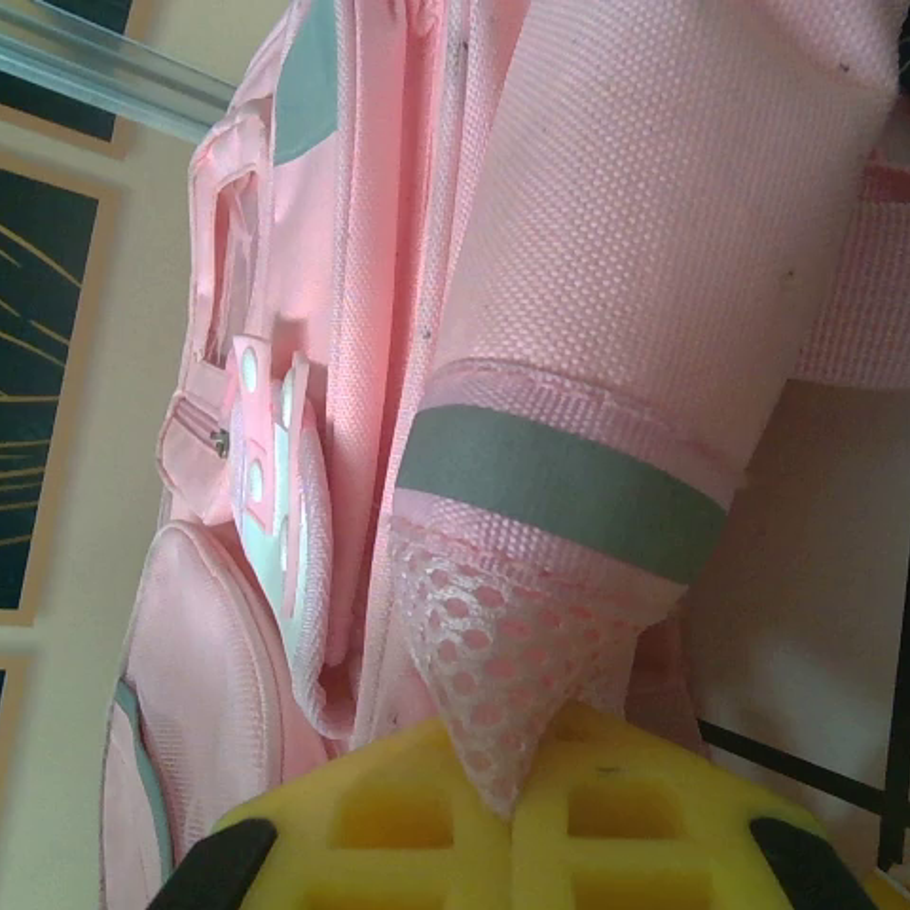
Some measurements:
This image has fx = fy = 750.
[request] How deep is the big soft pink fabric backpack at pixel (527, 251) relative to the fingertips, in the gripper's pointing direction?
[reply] 0.008 m
